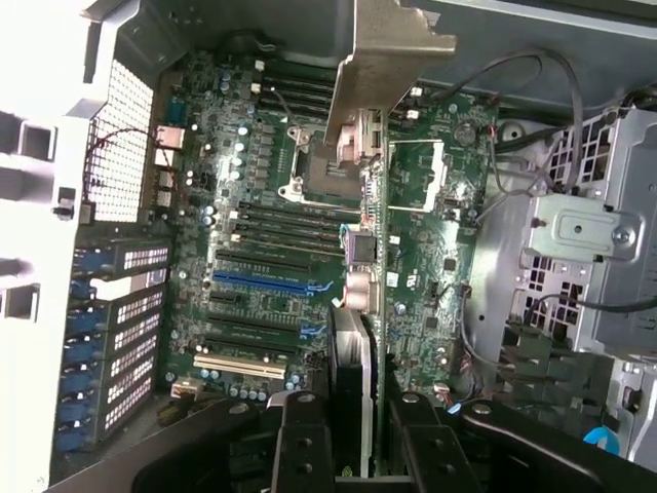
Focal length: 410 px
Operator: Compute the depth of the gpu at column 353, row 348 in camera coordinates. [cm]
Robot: 12.5 cm.
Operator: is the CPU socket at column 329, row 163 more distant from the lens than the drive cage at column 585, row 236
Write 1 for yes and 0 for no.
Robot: 1
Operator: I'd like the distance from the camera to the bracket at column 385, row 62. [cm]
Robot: 9.4 cm.
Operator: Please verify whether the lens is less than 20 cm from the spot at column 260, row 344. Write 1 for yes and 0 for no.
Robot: 0
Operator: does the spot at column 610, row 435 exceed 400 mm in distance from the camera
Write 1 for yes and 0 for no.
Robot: 0
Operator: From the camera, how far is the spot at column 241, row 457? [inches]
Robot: 3.8 in.
